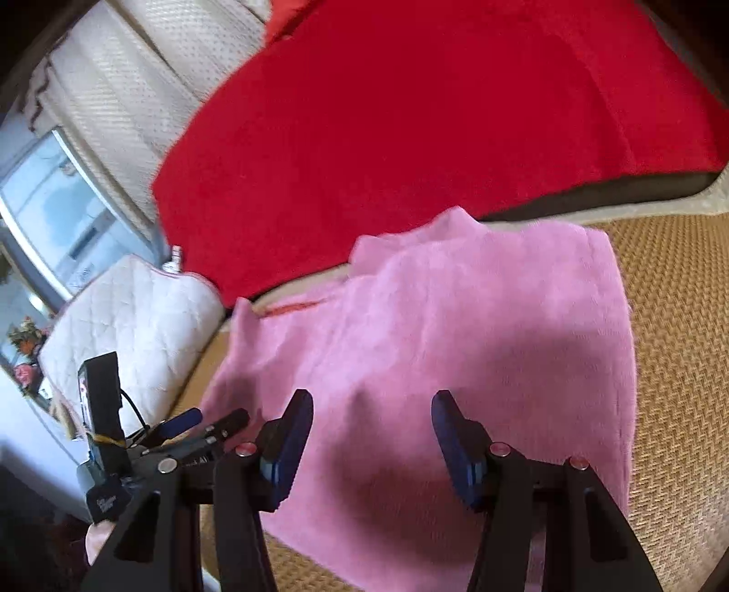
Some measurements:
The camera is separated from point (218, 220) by 0.555 m.
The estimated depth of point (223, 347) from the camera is 0.499 m.
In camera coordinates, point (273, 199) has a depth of 0.473 m.
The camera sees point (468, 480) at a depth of 0.072 m.
